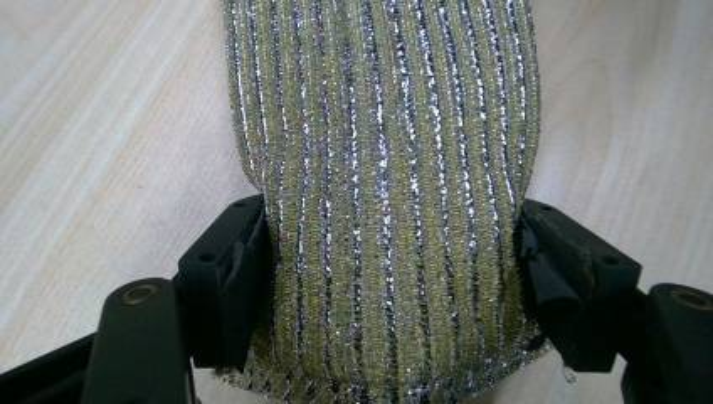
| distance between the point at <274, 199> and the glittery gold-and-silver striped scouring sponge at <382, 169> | 2.6 centimeters |
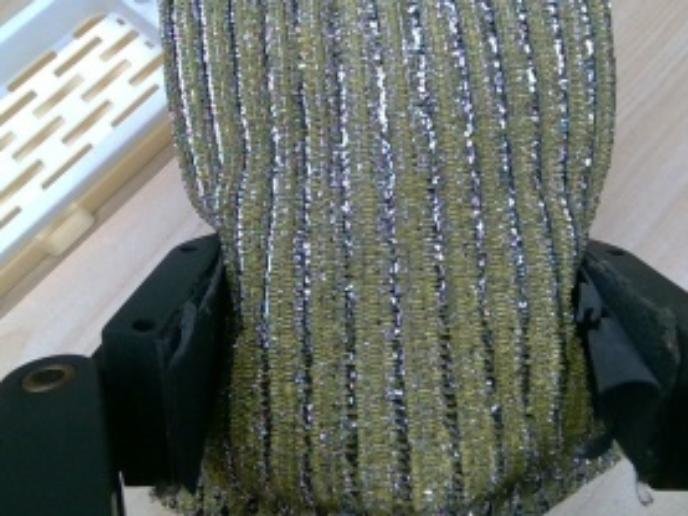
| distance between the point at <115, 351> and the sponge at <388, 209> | 4.1 centimeters |
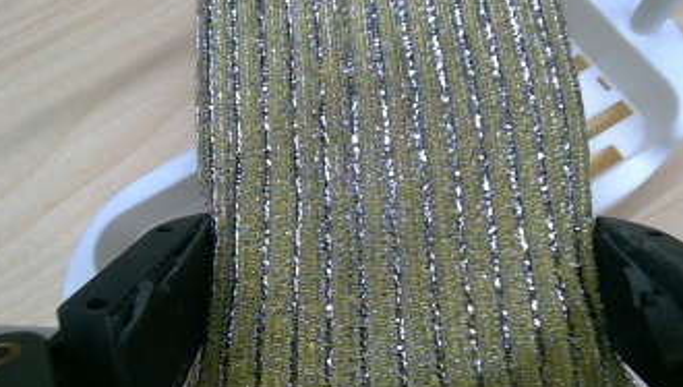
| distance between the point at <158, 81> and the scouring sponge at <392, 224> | 11.1 centimeters |
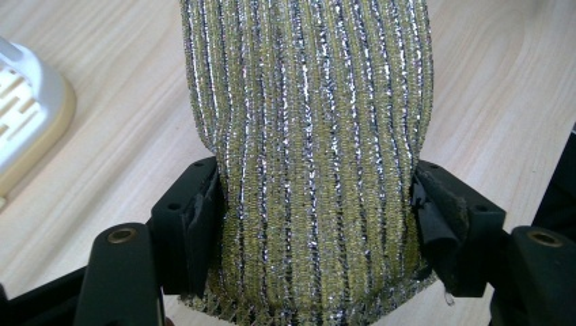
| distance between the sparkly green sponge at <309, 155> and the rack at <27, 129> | 17.6 centimeters |
